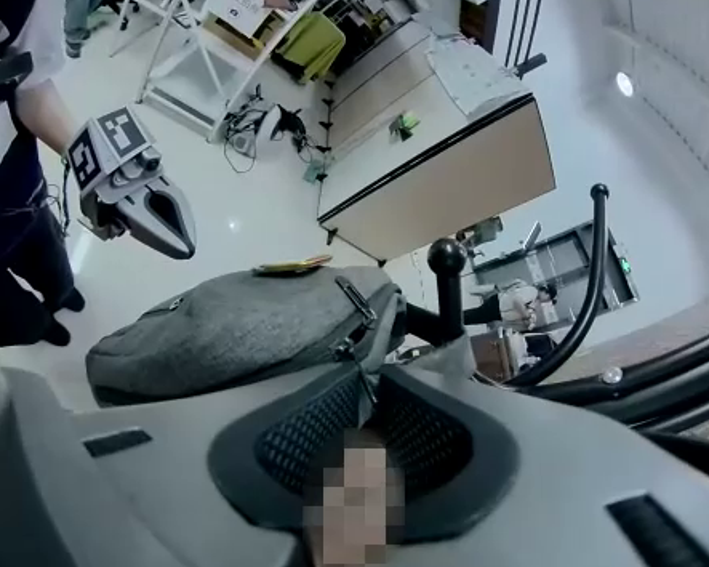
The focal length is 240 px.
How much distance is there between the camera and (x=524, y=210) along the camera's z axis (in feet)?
11.507

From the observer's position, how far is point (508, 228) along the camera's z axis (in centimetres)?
370.9

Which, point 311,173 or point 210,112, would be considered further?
point 311,173

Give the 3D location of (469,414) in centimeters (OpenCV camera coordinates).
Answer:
(3.5, 4.2, 6.8)

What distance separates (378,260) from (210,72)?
6.804 ft

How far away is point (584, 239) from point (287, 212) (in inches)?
171.03

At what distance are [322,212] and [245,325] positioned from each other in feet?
6.432

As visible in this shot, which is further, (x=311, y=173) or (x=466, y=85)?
(x=311, y=173)

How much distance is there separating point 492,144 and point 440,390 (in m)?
1.557

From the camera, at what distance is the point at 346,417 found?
105mm

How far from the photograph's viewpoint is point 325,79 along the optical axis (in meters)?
2.622

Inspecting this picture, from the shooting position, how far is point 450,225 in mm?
1874

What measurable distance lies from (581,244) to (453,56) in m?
3.536

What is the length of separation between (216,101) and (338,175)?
43.83 inches

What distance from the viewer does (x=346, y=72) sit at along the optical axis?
262.6cm

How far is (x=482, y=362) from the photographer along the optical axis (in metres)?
1.543

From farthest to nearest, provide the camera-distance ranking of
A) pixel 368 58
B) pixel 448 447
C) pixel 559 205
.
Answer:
pixel 559 205 > pixel 368 58 > pixel 448 447

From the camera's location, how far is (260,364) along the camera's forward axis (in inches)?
5.16

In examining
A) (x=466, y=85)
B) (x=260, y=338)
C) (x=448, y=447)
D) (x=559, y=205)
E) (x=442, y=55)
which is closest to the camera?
(x=448, y=447)

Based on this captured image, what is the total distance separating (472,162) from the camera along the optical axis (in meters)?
1.275

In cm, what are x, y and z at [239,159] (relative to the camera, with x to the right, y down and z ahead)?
(-82.5, -83.6, 148.4)

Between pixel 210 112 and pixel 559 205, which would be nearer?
pixel 210 112

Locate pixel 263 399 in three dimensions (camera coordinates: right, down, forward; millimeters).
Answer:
(-31, 40, 80)
